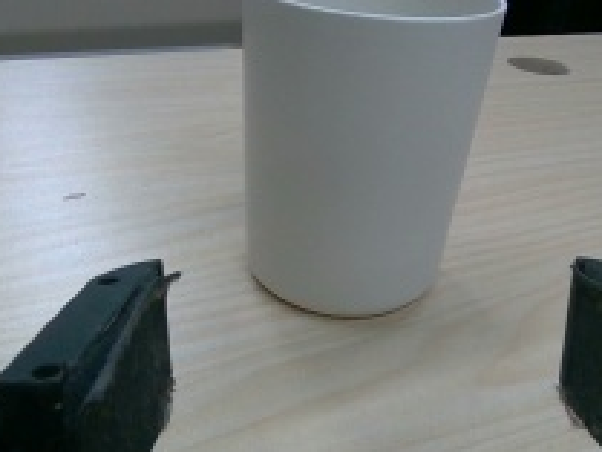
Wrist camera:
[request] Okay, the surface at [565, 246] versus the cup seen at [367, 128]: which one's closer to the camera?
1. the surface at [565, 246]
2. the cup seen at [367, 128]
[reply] 2.
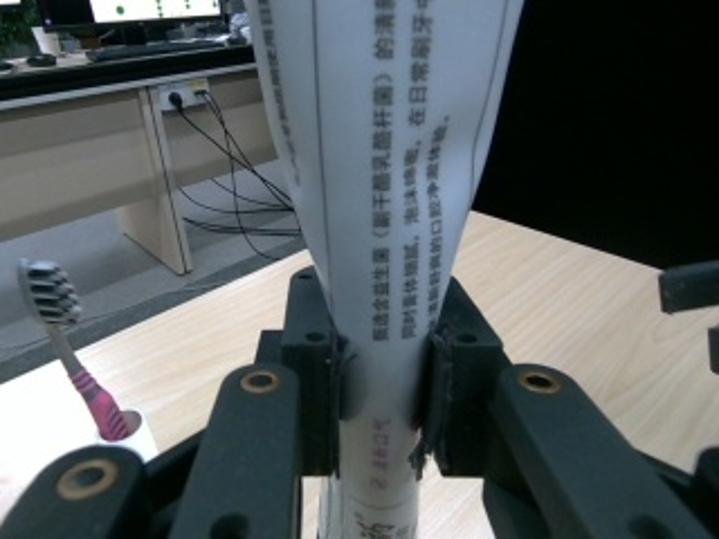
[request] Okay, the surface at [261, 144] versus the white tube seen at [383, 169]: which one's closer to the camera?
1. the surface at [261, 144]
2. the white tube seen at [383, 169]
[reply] 2.
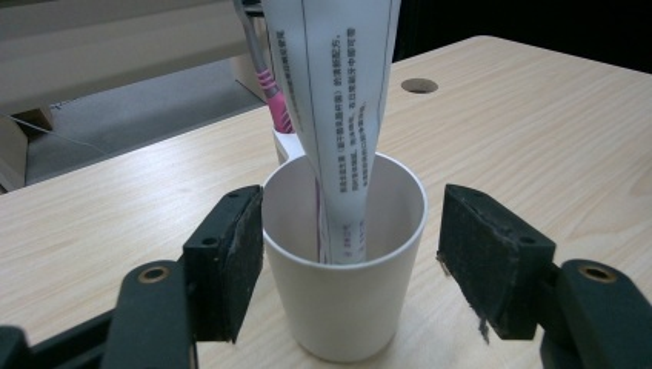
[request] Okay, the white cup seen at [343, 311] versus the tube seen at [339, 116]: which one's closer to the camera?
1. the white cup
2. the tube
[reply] 2.
